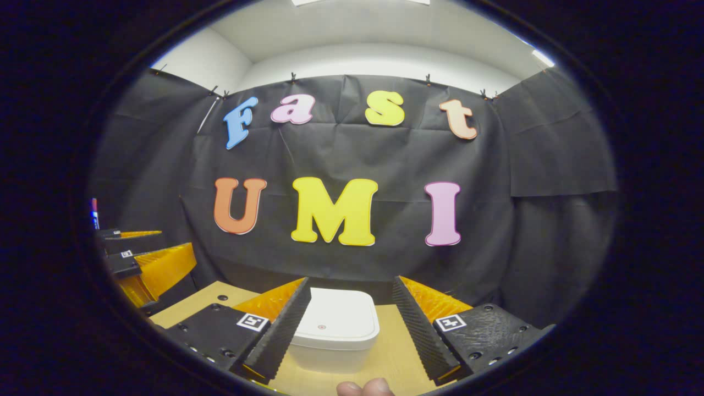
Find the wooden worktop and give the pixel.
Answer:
(393, 357)

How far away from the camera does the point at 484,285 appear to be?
2.084 feet

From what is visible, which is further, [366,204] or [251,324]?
[366,204]

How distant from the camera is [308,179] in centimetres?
71.6

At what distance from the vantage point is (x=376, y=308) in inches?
27.38

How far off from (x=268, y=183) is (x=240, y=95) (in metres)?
0.758

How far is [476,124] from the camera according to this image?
0.621m

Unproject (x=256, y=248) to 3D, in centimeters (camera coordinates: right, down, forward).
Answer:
(-42.3, 16.8, 72.6)

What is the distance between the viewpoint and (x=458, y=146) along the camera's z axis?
2.112 feet

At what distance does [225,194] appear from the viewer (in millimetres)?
721

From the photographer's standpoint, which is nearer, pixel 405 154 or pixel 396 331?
pixel 396 331

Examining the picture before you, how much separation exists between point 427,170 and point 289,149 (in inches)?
24.08

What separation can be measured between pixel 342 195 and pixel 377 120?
438mm

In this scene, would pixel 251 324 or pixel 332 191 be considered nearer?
pixel 251 324

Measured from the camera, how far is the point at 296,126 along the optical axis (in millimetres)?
743

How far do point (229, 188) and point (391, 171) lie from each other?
0.754 meters

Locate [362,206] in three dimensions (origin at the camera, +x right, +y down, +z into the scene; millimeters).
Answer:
(51, -41, 697)

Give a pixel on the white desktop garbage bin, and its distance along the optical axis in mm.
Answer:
[334, 336], 247 mm

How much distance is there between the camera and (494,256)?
62.7 centimetres
